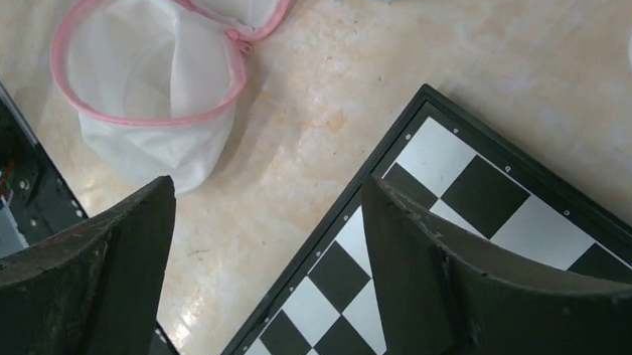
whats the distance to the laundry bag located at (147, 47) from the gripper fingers roughly 30.3 centimetres
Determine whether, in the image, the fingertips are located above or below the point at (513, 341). above
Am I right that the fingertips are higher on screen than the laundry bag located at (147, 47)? no
